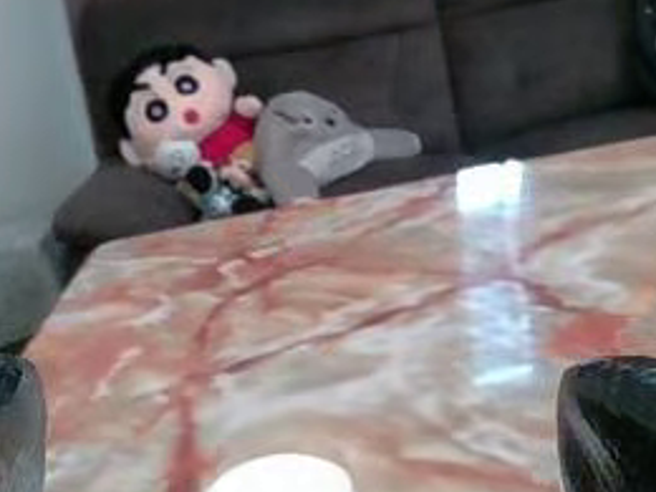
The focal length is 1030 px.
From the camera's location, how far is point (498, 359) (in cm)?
56.5

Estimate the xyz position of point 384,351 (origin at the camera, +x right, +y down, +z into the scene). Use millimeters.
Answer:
(32, 62, 604)

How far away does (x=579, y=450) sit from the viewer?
101mm

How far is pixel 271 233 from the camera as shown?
89.6 centimetres

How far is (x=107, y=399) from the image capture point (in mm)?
610

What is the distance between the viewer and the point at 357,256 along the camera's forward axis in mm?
787

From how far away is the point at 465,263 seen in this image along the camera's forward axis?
72.6cm

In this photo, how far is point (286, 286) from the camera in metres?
0.753

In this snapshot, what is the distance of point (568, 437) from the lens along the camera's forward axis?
0.105m

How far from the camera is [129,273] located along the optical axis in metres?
0.858

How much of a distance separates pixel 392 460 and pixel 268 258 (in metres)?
0.371

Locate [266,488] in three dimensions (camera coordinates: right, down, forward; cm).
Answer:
(-1.3, 5.0, 20.8)

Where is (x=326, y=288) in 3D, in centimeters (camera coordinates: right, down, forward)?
(-0.2, 3.0, 72.9)

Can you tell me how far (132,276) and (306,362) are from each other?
293mm
